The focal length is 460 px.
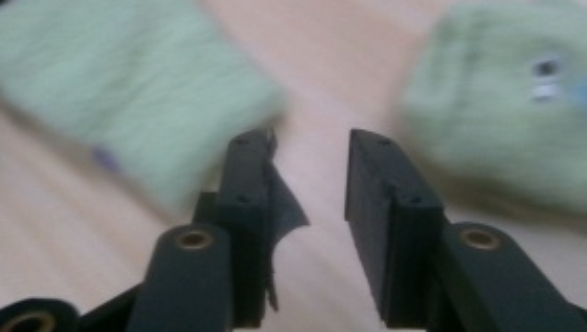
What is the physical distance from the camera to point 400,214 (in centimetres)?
7.3

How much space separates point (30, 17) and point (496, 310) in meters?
0.182

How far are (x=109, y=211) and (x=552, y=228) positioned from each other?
148mm

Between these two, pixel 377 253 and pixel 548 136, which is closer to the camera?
pixel 377 253

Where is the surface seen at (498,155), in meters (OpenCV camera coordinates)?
(0.063, -0.003, 0.143)

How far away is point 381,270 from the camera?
0.257 ft

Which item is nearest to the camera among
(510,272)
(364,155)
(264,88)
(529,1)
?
(510,272)

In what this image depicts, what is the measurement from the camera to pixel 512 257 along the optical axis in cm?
6.7

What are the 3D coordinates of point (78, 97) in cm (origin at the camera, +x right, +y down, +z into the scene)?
(-7.7, -2.5, 15.7)

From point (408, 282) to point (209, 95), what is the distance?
0.104 metres

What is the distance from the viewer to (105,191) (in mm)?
164

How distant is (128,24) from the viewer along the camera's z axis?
16.8 centimetres

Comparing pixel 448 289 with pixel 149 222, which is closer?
pixel 448 289

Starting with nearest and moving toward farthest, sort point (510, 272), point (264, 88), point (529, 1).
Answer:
point (510, 272) < point (264, 88) < point (529, 1)

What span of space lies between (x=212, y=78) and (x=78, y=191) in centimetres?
6.5

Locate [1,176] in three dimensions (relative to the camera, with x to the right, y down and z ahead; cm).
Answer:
(-11.3, 0.4, 16.9)

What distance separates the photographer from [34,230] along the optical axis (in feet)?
0.523

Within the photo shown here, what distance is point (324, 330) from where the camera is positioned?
0.141 meters

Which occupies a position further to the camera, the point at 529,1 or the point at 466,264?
the point at 529,1

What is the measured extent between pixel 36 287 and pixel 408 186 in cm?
13.4

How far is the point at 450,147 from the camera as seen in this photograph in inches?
5.84

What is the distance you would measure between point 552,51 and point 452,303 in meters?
0.111

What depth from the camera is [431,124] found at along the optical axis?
0.150 metres
